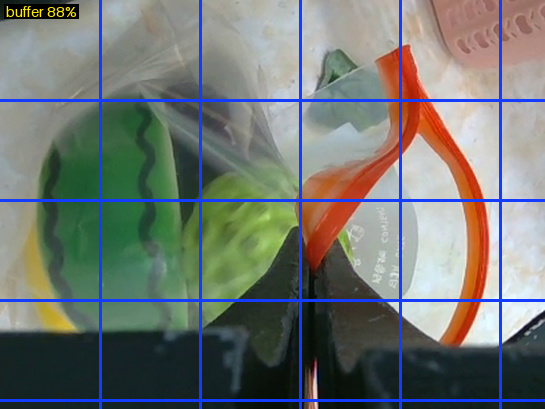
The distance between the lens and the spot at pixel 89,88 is 33 centimeters.
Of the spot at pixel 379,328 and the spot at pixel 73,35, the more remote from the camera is the spot at pixel 73,35.
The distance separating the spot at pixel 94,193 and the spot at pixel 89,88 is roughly 12 centimeters.
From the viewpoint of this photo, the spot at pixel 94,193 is 24 centimeters away.
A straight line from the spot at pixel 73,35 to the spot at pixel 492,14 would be 27 centimeters long.
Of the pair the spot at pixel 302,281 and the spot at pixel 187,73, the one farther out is the spot at pixel 187,73.
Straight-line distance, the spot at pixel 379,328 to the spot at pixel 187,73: 29 centimeters.
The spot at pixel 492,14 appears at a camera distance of 33 centimeters.
